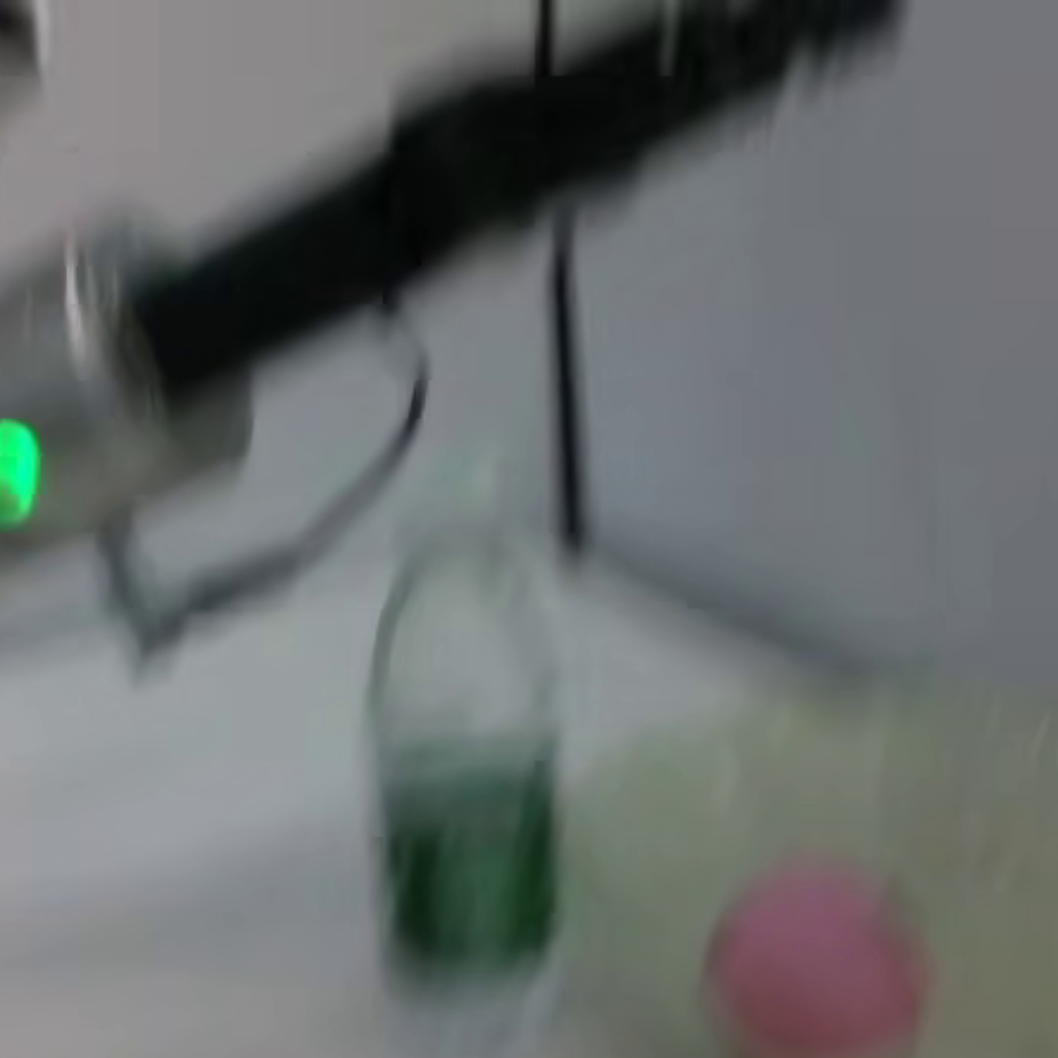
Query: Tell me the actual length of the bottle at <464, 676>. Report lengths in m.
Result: 0.179
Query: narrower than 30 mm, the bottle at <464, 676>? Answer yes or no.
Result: no
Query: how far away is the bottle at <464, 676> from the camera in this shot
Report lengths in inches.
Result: 16.9
